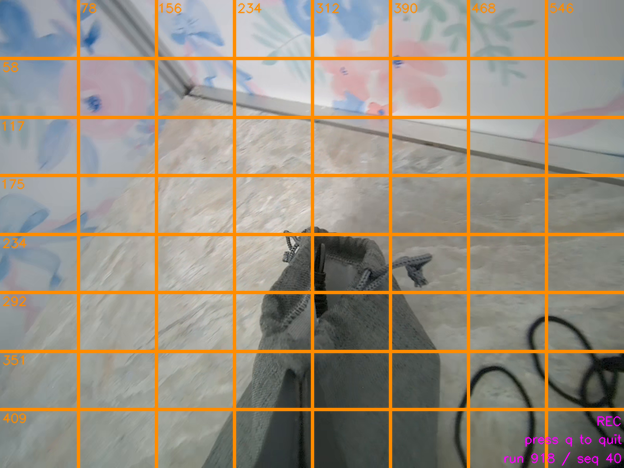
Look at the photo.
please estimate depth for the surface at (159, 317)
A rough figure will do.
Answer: 30 centimetres
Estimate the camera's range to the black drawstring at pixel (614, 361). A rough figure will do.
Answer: 17 centimetres
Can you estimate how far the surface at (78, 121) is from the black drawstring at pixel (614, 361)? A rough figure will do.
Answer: 69 centimetres
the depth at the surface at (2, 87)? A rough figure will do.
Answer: 36 centimetres
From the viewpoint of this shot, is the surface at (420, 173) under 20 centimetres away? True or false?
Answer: false
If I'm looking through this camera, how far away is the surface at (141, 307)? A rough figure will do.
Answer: 31 centimetres
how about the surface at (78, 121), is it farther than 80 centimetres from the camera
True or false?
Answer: false
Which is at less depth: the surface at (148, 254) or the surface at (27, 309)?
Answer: the surface at (148, 254)
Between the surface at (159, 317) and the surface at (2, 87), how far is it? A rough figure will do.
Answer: 39 centimetres
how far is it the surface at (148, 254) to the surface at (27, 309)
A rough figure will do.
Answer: 32 centimetres
